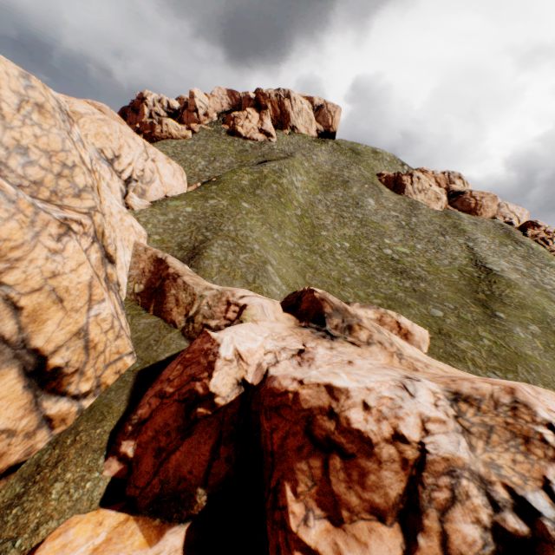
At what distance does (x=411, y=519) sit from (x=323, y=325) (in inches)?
475

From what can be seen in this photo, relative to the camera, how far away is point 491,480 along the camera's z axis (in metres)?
8.40

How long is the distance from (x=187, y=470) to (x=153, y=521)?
5.71 feet

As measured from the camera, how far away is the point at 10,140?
10156 millimetres

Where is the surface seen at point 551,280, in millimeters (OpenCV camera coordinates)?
(37028, 409, 37438)

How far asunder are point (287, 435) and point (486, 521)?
5849 mm

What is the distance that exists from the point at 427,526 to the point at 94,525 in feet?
35.2

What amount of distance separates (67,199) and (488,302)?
1431 inches

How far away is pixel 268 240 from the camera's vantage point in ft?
98.3

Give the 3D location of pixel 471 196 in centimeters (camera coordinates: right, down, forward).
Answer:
(4136, -1730, 5922)

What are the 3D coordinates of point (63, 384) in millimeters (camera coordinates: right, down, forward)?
(-9196, 4607, 11938)

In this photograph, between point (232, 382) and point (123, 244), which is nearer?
point (232, 382)

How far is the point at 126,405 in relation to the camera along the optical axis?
44.7 feet

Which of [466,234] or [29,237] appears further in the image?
[466,234]

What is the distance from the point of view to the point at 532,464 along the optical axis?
862 centimetres

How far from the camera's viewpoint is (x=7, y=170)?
10188 mm

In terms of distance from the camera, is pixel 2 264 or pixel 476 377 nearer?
pixel 2 264

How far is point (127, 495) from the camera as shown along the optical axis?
10695mm

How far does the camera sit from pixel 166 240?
85.5 ft

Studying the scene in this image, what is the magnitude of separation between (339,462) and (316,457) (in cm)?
73

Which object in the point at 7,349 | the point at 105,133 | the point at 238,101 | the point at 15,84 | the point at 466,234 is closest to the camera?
the point at 7,349

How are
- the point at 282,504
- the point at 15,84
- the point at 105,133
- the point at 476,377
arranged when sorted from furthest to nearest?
the point at 105,133
the point at 476,377
the point at 15,84
the point at 282,504

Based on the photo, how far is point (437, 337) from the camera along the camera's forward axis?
77.2 feet
